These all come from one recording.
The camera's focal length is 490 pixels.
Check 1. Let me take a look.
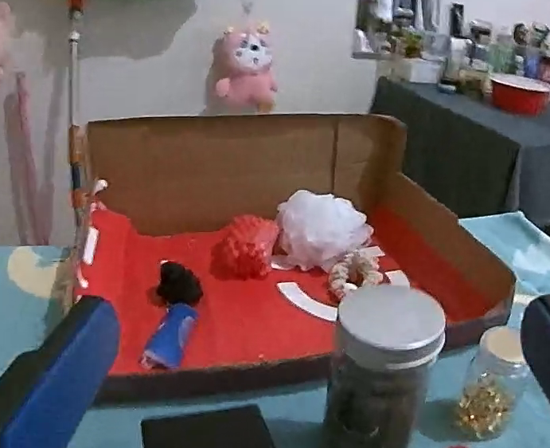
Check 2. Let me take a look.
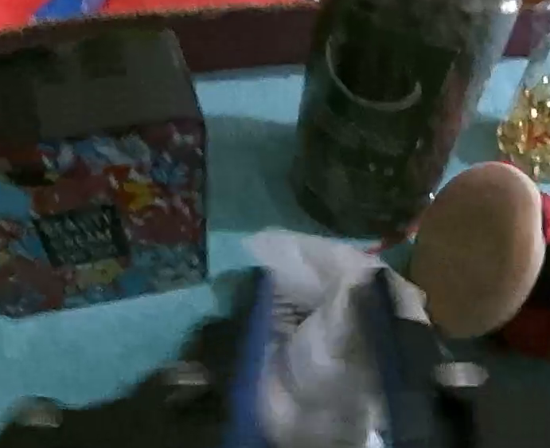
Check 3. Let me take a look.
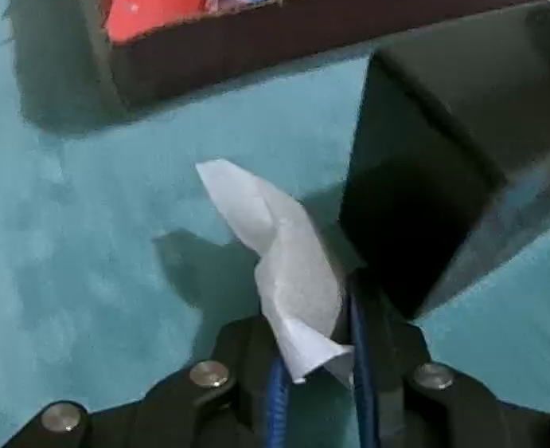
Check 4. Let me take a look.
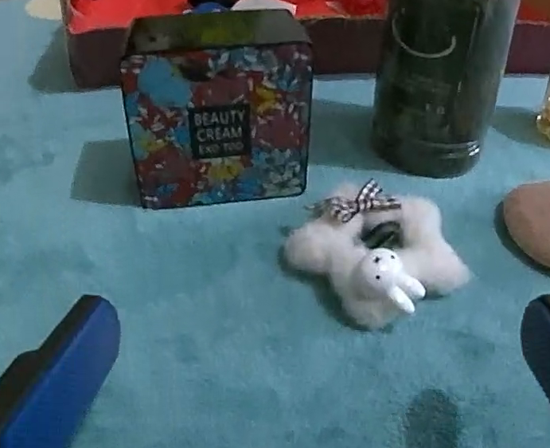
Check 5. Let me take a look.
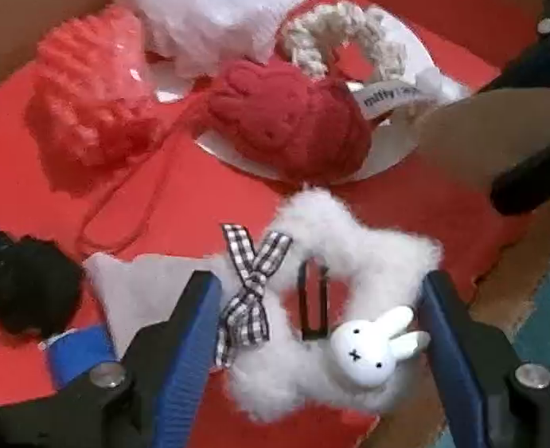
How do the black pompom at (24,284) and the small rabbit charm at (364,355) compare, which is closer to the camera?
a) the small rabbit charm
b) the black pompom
a
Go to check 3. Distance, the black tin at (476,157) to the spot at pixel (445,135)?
0.8 centimetres
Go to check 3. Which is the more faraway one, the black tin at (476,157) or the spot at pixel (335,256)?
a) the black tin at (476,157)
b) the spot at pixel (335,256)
b
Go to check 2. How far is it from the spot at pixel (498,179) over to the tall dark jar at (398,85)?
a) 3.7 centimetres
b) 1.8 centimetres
a
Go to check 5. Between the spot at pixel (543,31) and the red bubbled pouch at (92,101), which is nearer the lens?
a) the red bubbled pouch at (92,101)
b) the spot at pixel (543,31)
b
